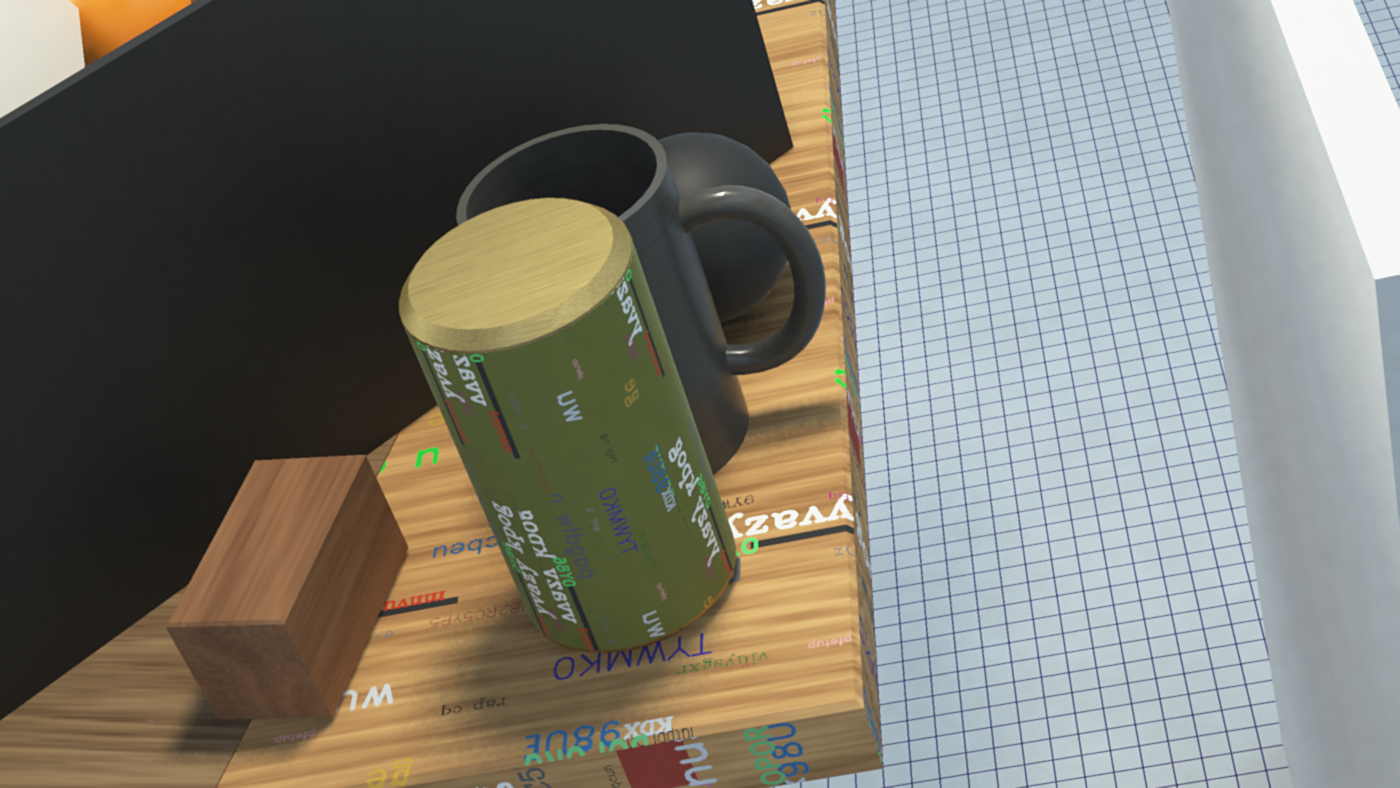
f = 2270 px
**Would you say the can @ column 571, row 422 is behind the point at column 788, row 121, depth-wise, from the camera's view? (Y/N)**
N

**between the point at column 955, row 533 and the point at column 34, row 497 which is further from camera**
point at column 955, row 533

**Give the depth of the block @ column 289, row 588 relative to the camera. (in mm)**
658

